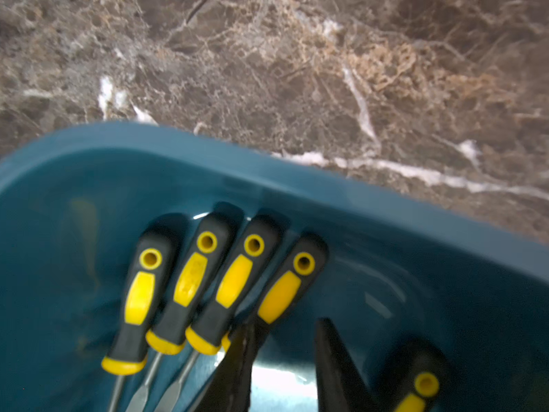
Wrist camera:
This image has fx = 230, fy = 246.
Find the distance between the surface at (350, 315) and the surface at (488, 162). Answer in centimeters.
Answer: around 9 cm
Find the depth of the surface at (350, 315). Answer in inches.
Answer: around 4 in
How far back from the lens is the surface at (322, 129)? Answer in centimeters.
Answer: around 11 cm
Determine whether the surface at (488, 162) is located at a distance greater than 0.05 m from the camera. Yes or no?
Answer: yes
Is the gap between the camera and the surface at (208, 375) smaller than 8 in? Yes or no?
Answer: yes
